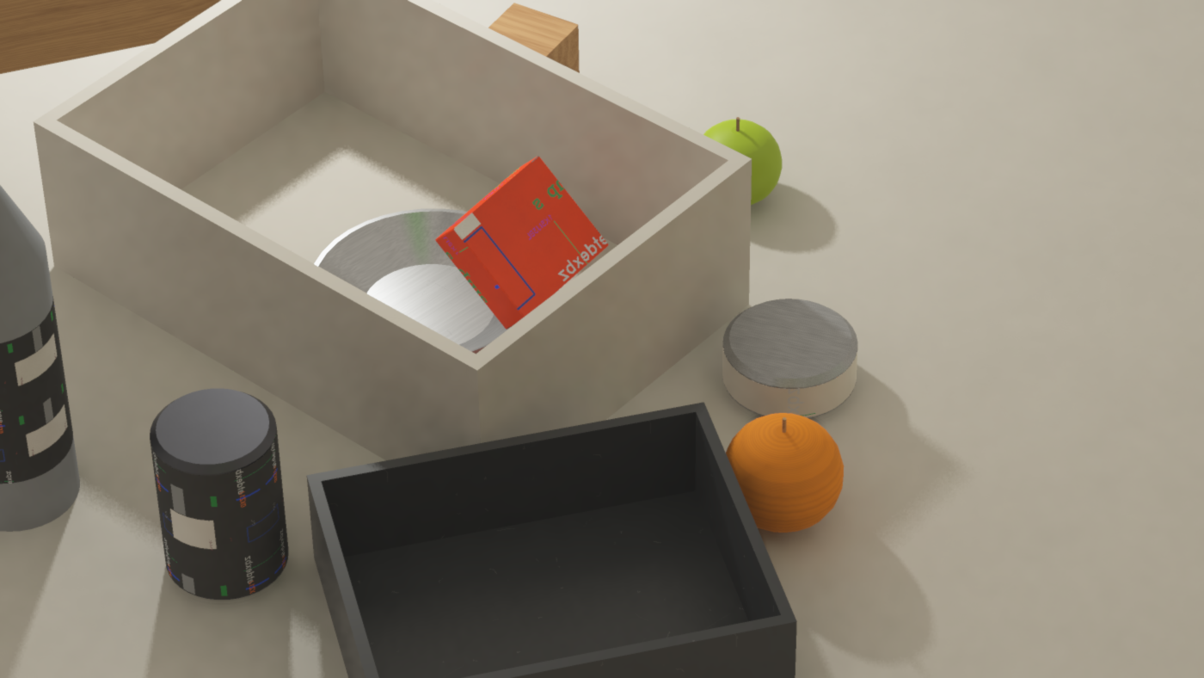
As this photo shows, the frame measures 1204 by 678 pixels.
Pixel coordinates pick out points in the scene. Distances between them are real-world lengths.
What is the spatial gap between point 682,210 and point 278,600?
0.348 meters

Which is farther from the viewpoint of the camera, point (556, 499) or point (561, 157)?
point (561, 157)

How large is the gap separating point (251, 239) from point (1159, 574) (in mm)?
587

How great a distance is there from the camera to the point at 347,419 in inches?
88.75

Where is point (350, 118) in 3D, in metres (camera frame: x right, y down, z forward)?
(-0.174, -0.153, 2.510)

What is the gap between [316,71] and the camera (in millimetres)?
2516

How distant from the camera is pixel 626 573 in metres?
2.168

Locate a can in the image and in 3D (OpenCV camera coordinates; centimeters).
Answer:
[219, 493], at (-22.1, 8.9, 209.7)

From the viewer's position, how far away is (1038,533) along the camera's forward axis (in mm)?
2194

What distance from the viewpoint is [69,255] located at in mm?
2377

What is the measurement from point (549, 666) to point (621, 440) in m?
0.203

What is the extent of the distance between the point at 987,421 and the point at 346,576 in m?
0.442

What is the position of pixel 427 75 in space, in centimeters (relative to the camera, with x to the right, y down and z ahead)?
(-11.7, -17.8, 244.3)

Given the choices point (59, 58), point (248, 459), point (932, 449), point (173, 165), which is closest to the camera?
point (248, 459)

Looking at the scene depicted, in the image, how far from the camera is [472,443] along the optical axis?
2175mm

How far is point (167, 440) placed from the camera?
2103 millimetres

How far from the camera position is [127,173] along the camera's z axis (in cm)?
227.7

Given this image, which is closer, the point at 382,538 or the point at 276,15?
the point at 382,538
